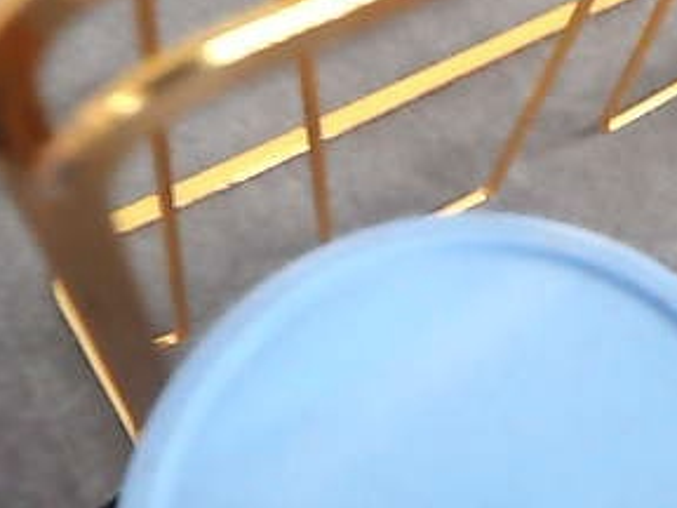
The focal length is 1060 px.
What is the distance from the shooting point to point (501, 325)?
8.9 cm

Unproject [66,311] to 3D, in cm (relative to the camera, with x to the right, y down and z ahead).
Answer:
(-6.0, 1.3, 24.7)

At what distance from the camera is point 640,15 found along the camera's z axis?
0.29 m

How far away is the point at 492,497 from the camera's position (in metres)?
0.08

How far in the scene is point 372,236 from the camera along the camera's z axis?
9.2cm

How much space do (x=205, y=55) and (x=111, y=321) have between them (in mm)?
46

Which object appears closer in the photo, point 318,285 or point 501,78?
point 318,285

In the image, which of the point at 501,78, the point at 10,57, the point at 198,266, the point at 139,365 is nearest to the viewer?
the point at 10,57

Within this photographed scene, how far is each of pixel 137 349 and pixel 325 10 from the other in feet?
0.20

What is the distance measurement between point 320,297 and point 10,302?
7.00 inches

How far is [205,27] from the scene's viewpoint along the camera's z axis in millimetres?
283

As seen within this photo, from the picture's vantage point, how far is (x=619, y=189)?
0.27 metres

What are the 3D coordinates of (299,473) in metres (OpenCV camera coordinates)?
(-0.003, 0.017, 0.084)

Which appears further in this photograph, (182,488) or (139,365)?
(139,365)

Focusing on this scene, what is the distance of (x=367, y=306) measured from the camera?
0.292 ft

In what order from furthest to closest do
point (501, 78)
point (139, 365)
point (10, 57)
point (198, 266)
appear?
point (501, 78)
point (198, 266)
point (139, 365)
point (10, 57)

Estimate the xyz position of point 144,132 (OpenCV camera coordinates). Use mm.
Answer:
(-14, -9, 79)

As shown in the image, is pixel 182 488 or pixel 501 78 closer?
pixel 182 488

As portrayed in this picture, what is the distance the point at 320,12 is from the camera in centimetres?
7.7

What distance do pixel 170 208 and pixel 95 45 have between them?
75 mm

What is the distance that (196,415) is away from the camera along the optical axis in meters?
0.09

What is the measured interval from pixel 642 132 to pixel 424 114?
0.190 feet
